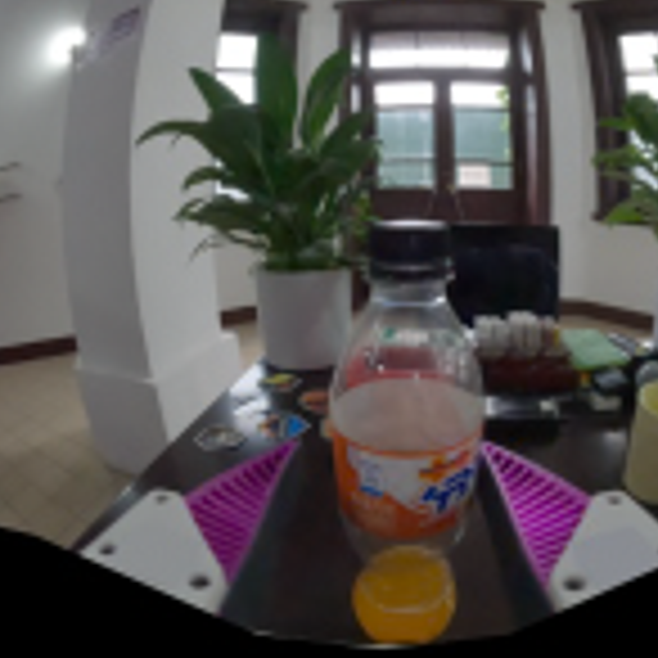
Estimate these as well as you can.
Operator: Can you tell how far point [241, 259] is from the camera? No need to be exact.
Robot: 3.7 m.
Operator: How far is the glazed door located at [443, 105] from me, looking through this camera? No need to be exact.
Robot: 3.2 m.
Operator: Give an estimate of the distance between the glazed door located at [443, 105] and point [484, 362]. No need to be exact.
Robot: 3.5 m.
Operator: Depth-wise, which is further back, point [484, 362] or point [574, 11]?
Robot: Point [574, 11].
